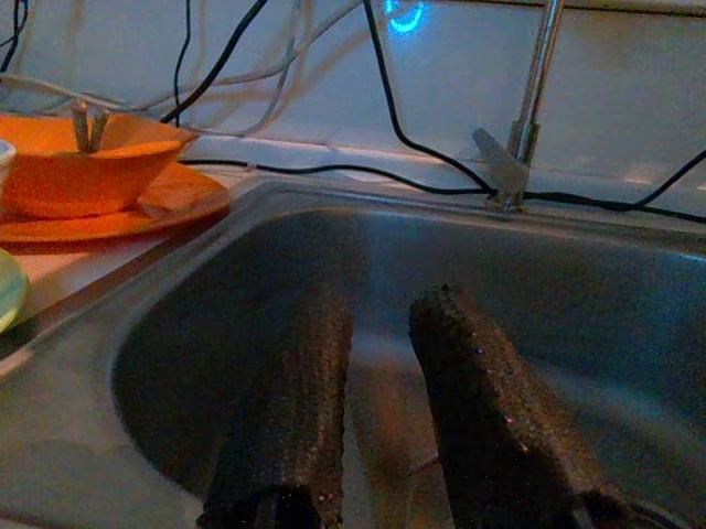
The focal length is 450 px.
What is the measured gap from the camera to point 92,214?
1.058ft

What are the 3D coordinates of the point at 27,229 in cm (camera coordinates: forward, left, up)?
(27.9, 20.8, 2.0)

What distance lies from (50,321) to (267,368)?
0.172 meters

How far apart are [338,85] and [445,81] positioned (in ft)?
0.375

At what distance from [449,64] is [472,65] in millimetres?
23

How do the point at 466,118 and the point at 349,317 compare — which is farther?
the point at 466,118

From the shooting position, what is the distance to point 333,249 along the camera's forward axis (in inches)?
16.52

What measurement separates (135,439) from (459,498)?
117 millimetres

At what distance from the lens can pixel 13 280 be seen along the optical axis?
8.00 inches

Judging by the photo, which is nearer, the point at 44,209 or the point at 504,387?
the point at 504,387

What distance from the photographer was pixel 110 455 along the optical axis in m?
0.136

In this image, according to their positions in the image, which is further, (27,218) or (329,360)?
(27,218)

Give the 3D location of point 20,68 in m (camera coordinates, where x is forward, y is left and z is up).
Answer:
(0.534, 0.406, 0.234)

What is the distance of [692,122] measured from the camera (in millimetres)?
437

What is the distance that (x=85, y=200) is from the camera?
301 millimetres

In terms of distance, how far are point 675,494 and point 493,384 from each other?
0.414 m

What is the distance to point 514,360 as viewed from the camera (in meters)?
0.072

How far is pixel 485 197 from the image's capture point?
46.7 cm

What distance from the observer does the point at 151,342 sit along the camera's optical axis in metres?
0.221

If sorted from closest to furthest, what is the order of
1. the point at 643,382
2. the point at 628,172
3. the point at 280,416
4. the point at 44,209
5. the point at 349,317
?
the point at 280,416, the point at 349,317, the point at 44,209, the point at 643,382, the point at 628,172

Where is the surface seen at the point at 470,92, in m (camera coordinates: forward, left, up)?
(0.456, -0.120, 0.175)

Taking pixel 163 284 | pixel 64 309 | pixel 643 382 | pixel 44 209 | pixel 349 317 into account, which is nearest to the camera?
pixel 349 317

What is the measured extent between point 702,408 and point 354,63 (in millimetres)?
460
